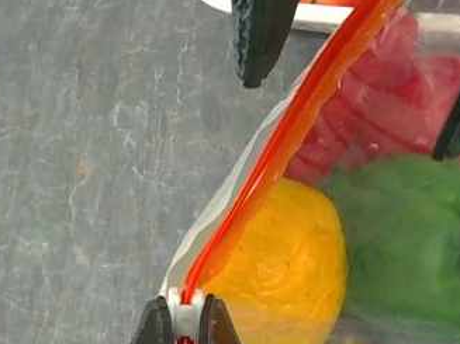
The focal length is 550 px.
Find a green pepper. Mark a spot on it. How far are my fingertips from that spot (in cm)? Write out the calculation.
Where the fingertips would meet: at (190, 314), depth ≈ 14.9 cm
Green pepper: at (424, 225), depth ≈ 20.1 cm
Forward = object depth − fingertip depth = 20.1 − 14.9 = 5.2 cm
Right of the fingertips ≈ 8.5 cm
Down from the fingertips ≈ -2.6 cm
Straight-line distance = √(forward² + right² + down²) = √(5.2² + 8.5² + (-2.6)²) = 10.3 cm
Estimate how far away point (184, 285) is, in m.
0.14
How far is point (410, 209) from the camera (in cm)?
20.5
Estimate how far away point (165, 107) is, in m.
0.46
